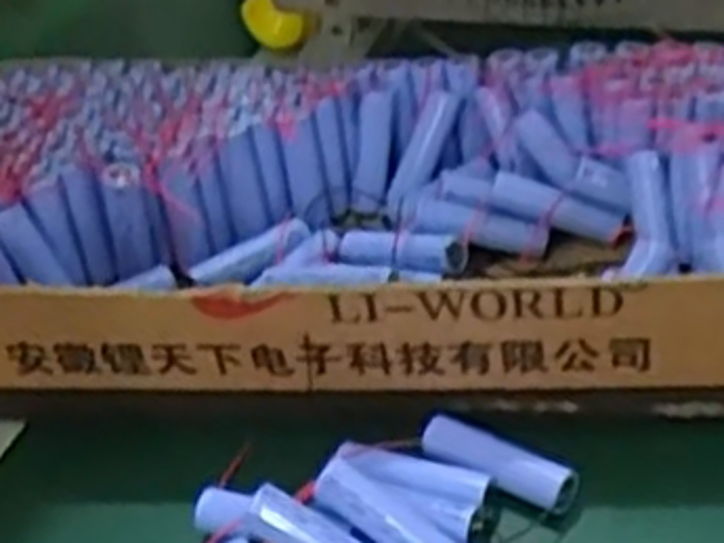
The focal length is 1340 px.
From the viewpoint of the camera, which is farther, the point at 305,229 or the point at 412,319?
the point at 305,229

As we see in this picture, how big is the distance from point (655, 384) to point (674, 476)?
0.123ft

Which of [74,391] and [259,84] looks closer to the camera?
[74,391]

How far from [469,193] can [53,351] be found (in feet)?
0.684

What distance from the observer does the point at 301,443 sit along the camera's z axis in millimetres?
569

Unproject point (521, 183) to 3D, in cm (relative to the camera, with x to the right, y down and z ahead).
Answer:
(7.6, -4.2, 63.8)

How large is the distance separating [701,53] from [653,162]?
0.074 m

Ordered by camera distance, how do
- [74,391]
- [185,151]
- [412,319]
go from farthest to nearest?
[185,151] → [74,391] → [412,319]

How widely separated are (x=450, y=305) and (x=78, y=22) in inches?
48.16

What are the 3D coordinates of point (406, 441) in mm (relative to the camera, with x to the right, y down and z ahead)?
(18, 71, 556)

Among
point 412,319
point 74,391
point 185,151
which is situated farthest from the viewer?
point 185,151

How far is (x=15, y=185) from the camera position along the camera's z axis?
0.624 meters

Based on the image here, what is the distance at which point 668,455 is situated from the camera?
535 millimetres

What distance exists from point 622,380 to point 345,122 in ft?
0.708

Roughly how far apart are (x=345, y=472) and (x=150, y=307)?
0.108 m

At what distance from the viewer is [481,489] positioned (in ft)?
1.694

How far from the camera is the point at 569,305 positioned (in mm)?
513

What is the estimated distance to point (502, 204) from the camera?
642 millimetres

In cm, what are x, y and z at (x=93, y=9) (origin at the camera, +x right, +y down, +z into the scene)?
(-31.9, -31.2, 162.5)

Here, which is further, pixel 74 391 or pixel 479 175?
pixel 479 175

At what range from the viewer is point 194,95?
2.243 feet

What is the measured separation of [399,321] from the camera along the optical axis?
1.739 ft

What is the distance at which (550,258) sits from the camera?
639 mm
